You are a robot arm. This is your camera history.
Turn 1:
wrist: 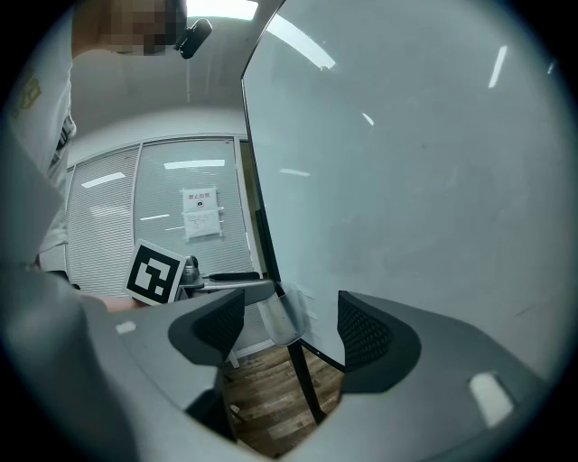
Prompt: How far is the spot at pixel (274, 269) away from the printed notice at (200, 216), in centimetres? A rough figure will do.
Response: 113 cm

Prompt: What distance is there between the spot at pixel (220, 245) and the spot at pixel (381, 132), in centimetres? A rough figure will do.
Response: 130 cm

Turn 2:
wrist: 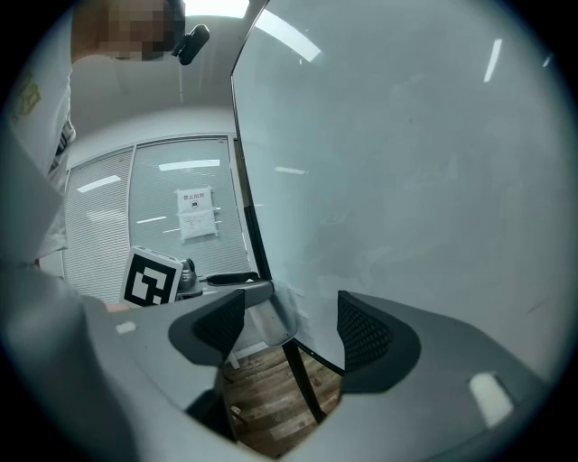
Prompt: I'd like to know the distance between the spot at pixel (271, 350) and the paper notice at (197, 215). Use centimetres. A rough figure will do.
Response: 151 cm

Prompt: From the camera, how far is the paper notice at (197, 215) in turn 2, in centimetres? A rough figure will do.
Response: 109 cm

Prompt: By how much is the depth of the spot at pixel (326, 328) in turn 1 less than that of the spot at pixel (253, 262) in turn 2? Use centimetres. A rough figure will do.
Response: 107 cm

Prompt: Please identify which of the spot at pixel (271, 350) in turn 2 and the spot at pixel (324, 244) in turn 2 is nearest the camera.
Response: the spot at pixel (324, 244) in turn 2

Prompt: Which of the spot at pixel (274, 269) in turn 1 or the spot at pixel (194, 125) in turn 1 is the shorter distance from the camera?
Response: the spot at pixel (274, 269) in turn 1

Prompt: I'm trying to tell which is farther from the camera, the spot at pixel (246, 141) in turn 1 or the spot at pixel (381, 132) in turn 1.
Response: the spot at pixel (246, 141) in turn 1

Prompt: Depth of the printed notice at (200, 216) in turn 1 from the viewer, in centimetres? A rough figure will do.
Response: 110 cm

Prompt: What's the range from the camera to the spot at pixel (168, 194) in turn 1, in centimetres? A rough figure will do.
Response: 100 cm

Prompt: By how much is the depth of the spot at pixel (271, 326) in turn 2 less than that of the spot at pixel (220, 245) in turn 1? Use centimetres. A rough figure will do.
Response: 97 cm

